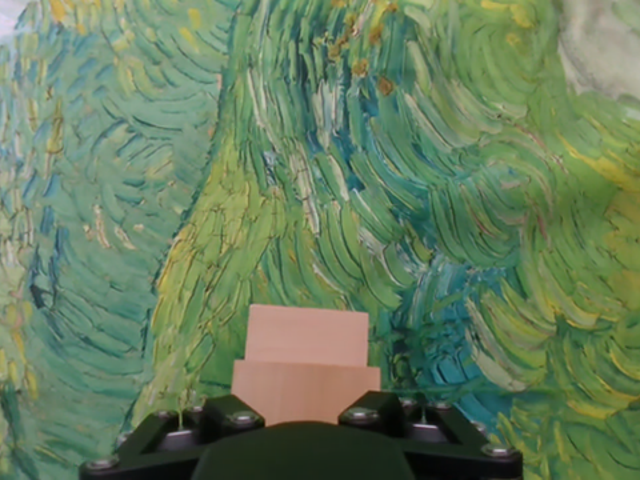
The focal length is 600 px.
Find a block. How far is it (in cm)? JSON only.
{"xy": [298, 335], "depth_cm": 29.5}
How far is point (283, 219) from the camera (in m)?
0.373
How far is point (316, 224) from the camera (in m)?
0.373
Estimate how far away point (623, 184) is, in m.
0.394
